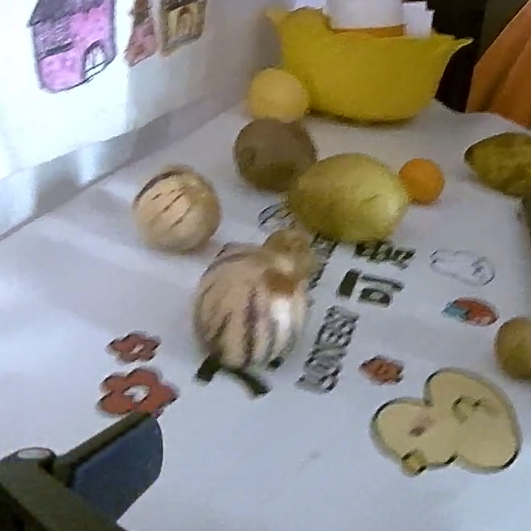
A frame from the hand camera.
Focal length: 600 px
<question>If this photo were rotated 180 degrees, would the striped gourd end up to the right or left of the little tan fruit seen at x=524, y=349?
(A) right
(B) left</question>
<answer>A</answer>
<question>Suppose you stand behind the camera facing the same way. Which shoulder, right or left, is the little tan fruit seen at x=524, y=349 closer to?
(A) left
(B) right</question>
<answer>B</answer>
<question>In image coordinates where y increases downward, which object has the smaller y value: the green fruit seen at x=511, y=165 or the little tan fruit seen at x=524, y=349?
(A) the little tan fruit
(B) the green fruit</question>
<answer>B</answer>
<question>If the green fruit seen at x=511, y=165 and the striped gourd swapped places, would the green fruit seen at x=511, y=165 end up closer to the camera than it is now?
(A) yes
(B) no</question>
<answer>A</answer>
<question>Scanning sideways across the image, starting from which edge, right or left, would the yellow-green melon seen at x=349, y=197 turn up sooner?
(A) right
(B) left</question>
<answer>A</answer>
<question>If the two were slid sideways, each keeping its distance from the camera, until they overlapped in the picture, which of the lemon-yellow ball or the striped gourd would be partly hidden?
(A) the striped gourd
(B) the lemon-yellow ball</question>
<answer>B</answer>
